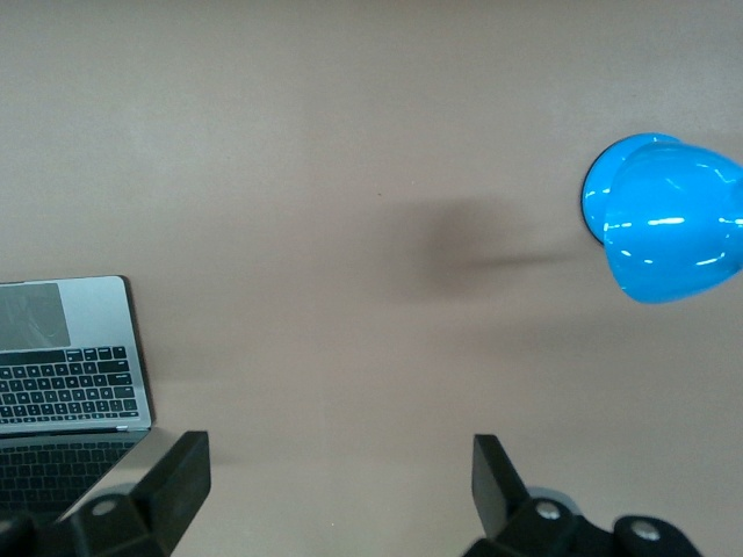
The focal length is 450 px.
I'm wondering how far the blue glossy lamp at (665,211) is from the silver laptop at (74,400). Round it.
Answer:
70 cm.
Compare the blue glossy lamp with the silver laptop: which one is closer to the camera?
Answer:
The blue glossy lamp.
